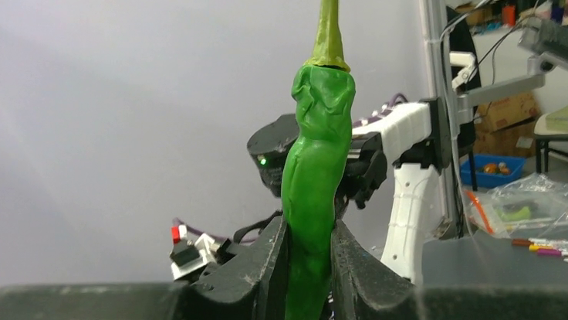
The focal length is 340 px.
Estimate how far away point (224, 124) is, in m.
0.654
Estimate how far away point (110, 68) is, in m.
0.586
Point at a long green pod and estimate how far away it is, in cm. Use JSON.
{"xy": [323, 91], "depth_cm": 11.7}
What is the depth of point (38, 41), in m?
0.554
